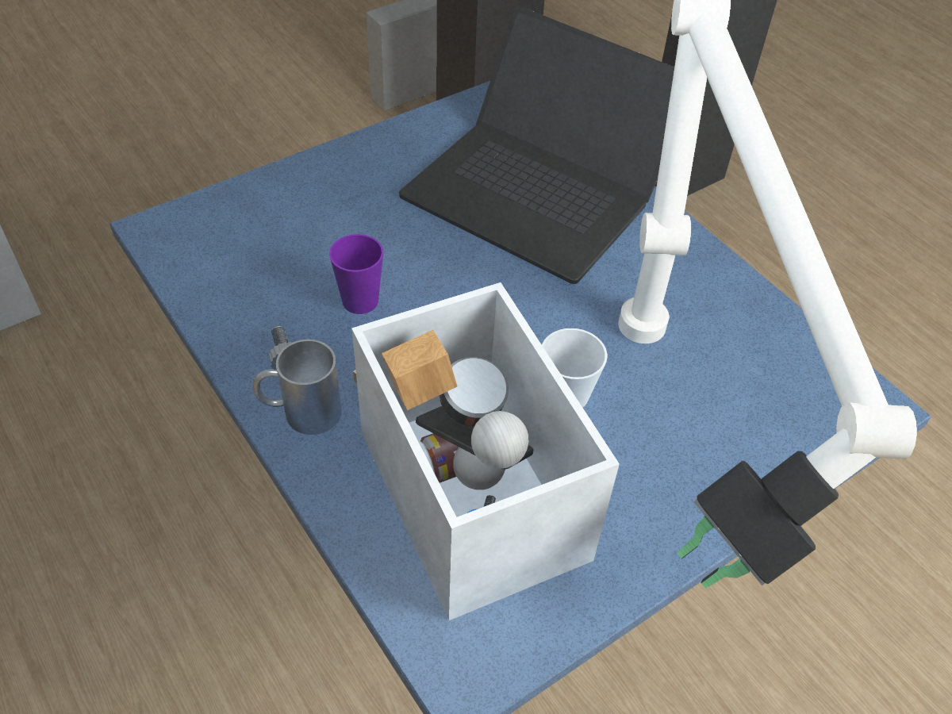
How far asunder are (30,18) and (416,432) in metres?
2.748

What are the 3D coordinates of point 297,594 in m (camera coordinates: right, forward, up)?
(-0.367, 1.976, -0.487)

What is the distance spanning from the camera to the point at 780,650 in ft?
6.347

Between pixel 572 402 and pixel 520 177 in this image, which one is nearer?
pixel 572 402

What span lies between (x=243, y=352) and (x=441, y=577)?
0.500 m

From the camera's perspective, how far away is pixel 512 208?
1.629m

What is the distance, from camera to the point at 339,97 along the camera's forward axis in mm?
3073

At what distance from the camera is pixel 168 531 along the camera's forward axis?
2059 millimetres

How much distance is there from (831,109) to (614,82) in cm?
178.0

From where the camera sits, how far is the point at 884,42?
3.393 metres

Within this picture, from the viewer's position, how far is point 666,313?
57.20 inches

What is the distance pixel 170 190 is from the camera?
108.73 inches

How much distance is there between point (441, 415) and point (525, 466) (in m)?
0.152

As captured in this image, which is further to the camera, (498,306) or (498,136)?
(498,136)

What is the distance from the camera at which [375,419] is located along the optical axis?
1.204m

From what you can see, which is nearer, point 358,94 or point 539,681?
point 539,681

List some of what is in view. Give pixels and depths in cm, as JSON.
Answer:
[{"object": "mug", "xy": [309, 398], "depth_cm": 126.9}, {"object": "cup", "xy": [358, 282], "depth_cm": 141.3}]

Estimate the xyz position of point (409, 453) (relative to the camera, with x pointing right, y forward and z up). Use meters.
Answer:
(-0.074, 1.075, -0.107)
